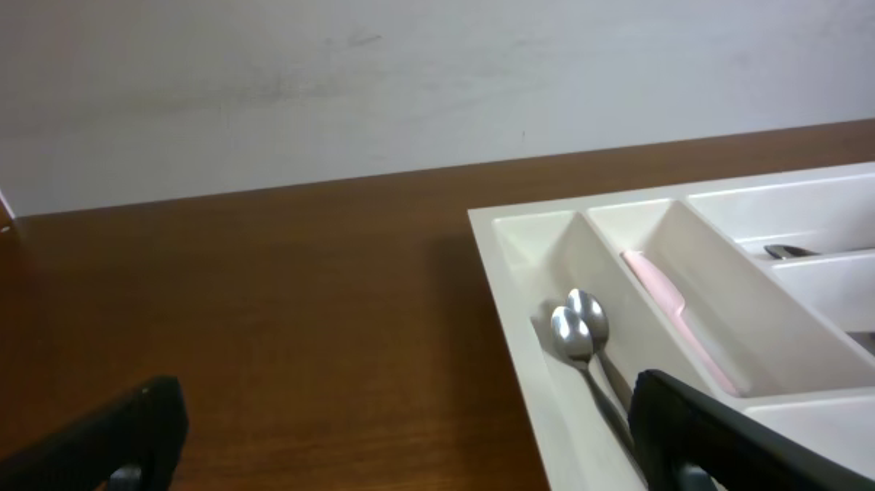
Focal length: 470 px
Need the left-right offset of the tray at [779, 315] wrt the fingertips. Measure in mm. Return JSON. Use signs: + is left. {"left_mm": -221}
What is the remaining forward travel for the fingers to reach the tray? Measure in mm. Return JSON. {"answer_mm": 159}
